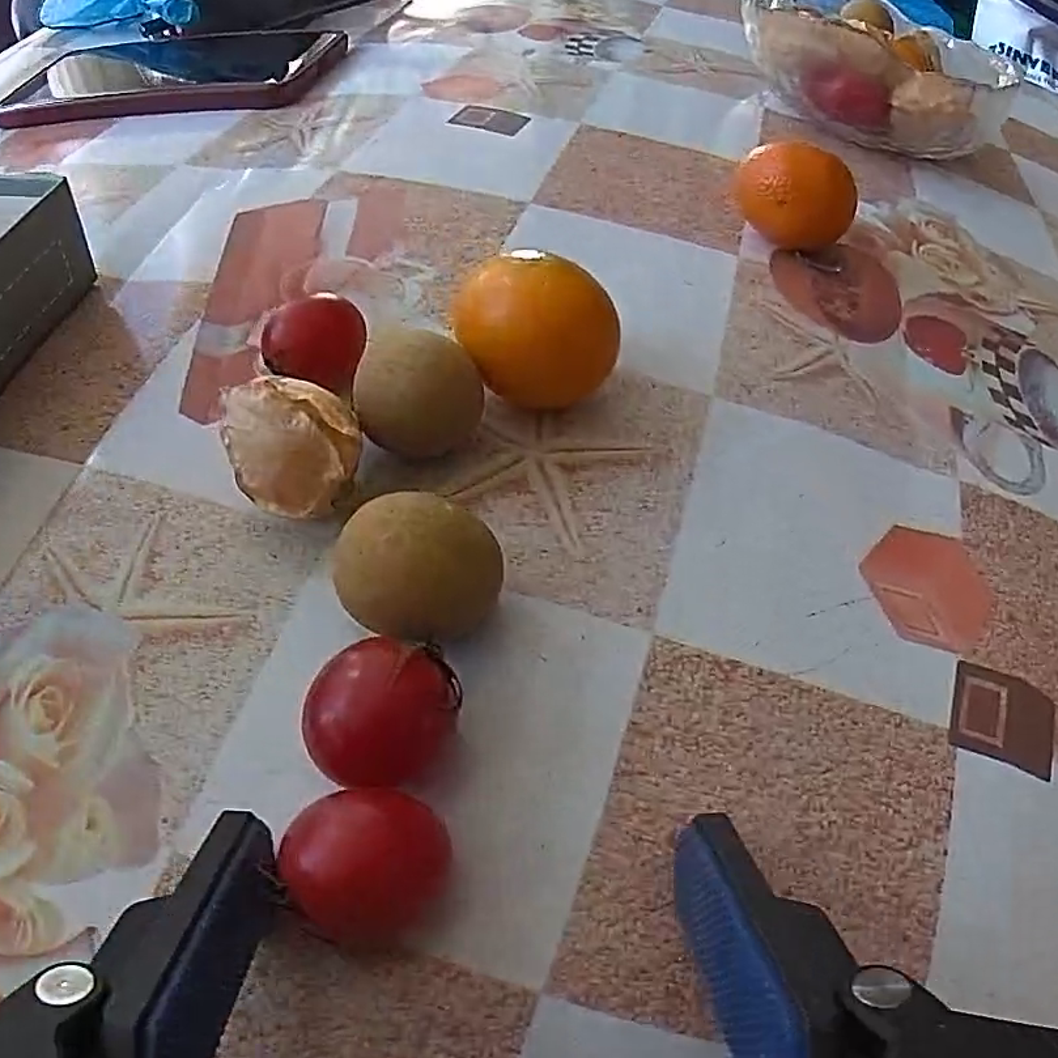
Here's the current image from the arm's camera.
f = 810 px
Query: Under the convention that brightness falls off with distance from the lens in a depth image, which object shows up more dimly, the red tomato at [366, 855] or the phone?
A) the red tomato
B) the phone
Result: B
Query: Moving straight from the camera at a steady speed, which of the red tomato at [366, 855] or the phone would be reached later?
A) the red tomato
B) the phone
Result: B
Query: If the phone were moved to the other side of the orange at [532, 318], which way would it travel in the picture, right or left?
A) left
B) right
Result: B
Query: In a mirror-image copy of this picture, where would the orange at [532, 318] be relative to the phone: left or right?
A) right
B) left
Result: B
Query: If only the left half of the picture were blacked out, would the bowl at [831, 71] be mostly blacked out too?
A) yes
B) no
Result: B
